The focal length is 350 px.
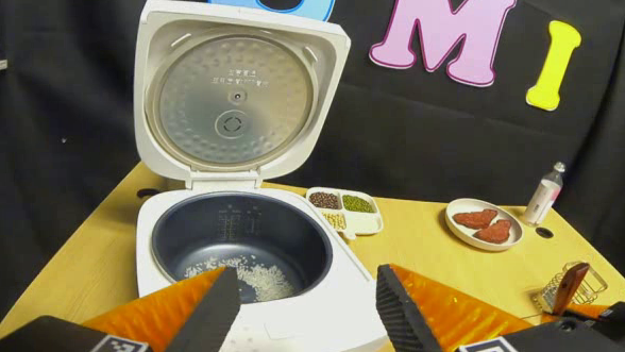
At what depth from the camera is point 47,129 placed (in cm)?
66.6

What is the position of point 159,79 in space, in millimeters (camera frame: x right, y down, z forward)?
(-160, -109, 315)

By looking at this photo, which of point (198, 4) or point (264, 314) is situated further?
point (198, 4)

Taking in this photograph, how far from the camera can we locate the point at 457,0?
2.118 ft

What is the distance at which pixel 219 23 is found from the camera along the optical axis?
297 millimetres

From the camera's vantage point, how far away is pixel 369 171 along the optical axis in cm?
85.3

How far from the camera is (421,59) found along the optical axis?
715 millimetres

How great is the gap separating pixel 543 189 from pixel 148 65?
2.914 ft

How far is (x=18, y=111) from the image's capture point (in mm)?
607

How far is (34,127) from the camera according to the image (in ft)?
2.136

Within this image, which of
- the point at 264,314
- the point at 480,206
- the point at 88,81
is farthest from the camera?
the point at 480,206

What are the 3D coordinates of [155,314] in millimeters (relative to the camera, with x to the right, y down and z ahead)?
(-57, 62, 108)

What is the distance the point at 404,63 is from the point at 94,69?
72.2cm

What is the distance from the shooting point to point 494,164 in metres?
0.911

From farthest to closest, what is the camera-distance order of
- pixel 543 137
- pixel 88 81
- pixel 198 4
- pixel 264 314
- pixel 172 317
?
pixel 543 137 → pixel 88 81 → pixel 198 4 → pixel 264 314 → pixel 172 317

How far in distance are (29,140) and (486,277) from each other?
1115 mm

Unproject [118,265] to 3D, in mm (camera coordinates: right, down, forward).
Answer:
(-291, 170, 447)

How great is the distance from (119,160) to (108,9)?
0.412 m

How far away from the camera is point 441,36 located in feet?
2.266

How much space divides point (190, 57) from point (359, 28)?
47.4 centimetres

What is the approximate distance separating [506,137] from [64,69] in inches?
46.86

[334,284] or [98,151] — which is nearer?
[334,284]

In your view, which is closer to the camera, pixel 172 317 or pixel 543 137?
pixel 172 317
